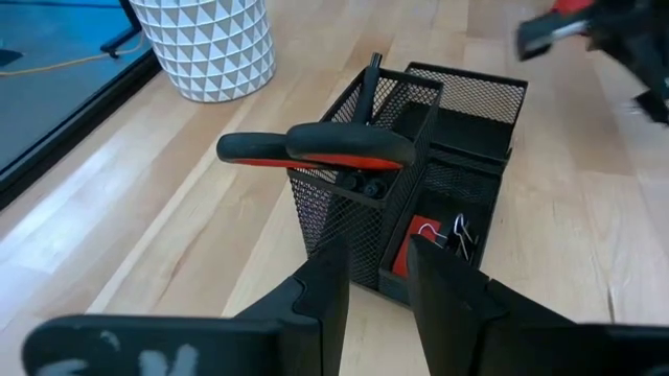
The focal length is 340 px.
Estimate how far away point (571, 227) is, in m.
0.25
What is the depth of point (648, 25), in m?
0.27
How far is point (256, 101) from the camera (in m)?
0.38
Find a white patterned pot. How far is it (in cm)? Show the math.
Pixel: (210, 36)
Endpoints: (154, 51), (273, 51)
Size in the image = 273 - 154 = 119 px
Real size ≈ 12.4 cm
Distance = focal length × real size / size in the image = 340 × 12.4 / 119 = 35.4 cm
